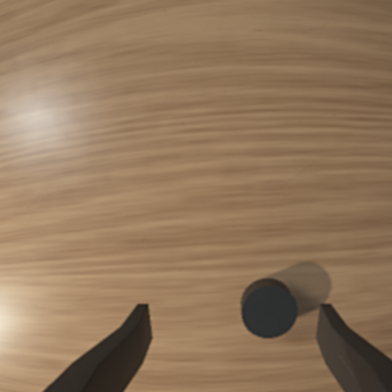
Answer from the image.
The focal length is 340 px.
The camera is separated from the spot at pixel (142, 179) by 28.5 cm.
The z-distance from the camera to the spot at pixel (149, 240) is 28.6 cm.
Measured from the camera, the farther of the cap at (268, 308) and the spot at pixel (108, 240) is the spot at pixel (108, 240).
The spot at pixel (221, 48) appears at a camera distance of 27.7 cm.
The spot at pixel (121, 146) lies at roughly 28.7 cm from the camera.
Relative to the camera, the spot at pixel (321, 246) sits at a depth of 27.0 cm.
The z-distance from the camera to the spot at pixel (188, 176) is 28.1 cm.
